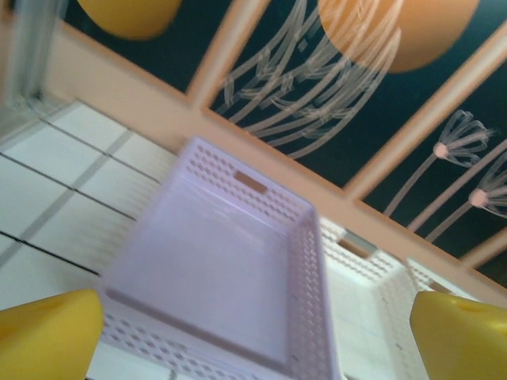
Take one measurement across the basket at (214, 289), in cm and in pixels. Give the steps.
Real span: about 25.4 cm
Opposite edges: (134, 228), (333, 347)
Span in pixels = sqrt((333 - 134)^2 + (347 - 228)^2) = 232 px
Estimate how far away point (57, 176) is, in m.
0.409
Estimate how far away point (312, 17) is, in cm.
46.2
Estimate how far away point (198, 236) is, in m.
0.469
